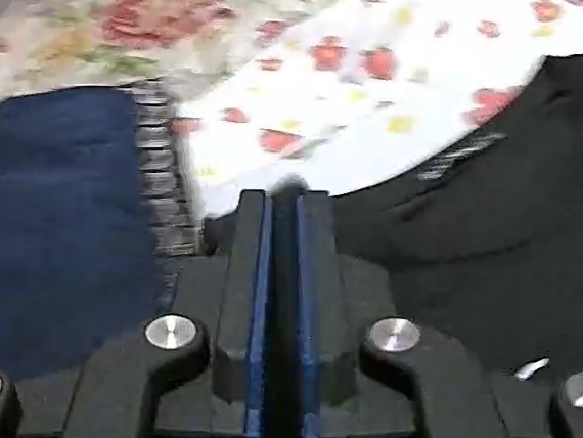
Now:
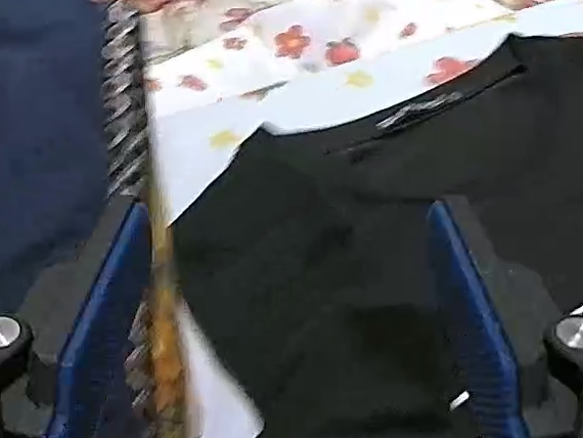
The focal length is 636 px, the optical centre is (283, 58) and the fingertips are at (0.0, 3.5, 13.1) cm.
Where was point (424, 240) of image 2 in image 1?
[480, 299]
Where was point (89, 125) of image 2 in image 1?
[138, 223]
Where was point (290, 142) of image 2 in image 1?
[340, 204]
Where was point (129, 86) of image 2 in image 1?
[172, 178]
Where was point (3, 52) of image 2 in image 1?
[46, 177]
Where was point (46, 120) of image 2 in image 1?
[97, 240]
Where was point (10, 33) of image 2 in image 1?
[49, 150]
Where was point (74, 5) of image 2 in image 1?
[105, 108]
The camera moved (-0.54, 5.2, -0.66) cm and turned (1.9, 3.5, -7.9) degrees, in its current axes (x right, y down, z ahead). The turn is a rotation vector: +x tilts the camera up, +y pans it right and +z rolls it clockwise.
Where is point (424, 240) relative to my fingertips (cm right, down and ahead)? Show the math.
In image 1: (480, 299)
Lens distortion: too large to triangulate
Estimated depth: about 29.8 cm
Right of the camera: about 6.9 cm
Down from the camera: about 8.9 cm
From the fingertips = (right, down, depth) - fingertips = (6.9, 8.9, 29.8) - (0.0, 3.5, 13.1) = (6.9, 5.4, 16.7) cm
Is that point where the fingertips would close? no
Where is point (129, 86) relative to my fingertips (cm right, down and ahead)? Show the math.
In image 1: (172, 178)
Lens distortion: small
With the camera's turn undone = (172, 178) rotated by (-1.9, -3.5, 7.9) degrees = (113, 182)
Disparity in y = 182 - 86 = 96 px
Pixels from centre = 182 - 58 = 124 px
Depth = (focal length * move down - pixels from centre * move ahead) / disparity = (636 * 5.2 - 124 * (-0.66)) / 96 = (3307.2 - (-81.84)) / 96 = 3389.04 / 96 = 35.3 cm
Right of the camera: about -8.8 cm
Down from the camera: about 1.6 cm
From the fingertips = (right, down, depth) - fingertips = (-8.8, 1.6, 35.3) - (0.0, 3.5, 13.1) = (-8.8, -1.9, 22.2) cm
Is that point where the fingertips would close? no
